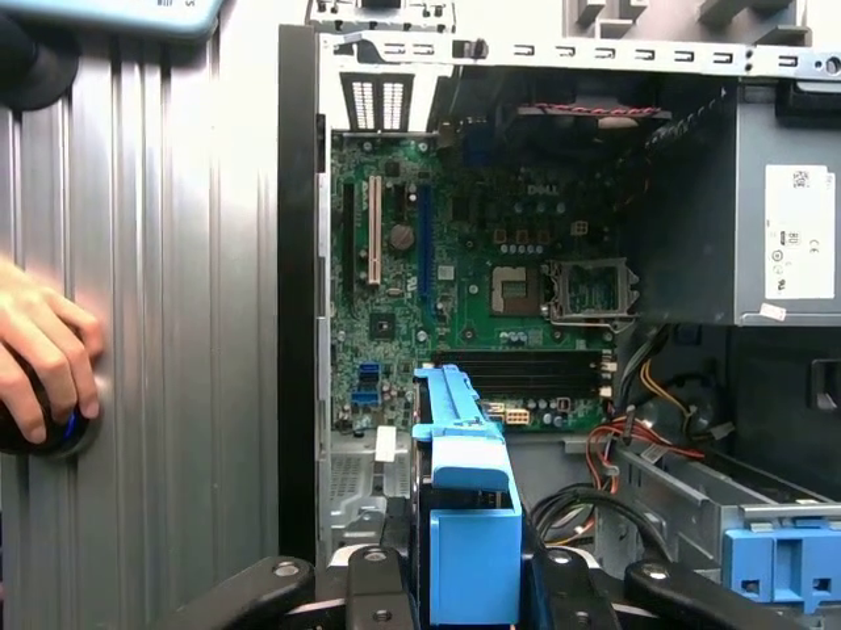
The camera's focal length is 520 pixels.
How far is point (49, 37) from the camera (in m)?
0.412
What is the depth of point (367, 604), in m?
0.089
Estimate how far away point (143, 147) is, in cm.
42.6
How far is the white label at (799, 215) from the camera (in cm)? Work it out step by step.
Physical size ~ 7.8 cm
Opposite edges: (799, 300), (800, 166)
Apparent size = sqrt((800 - 799)**2 + (300 - 166)**2) = 134 px
Depth = focal length * physical size / apparent size = 520 * 7.8 / 134 = 30.3 cm
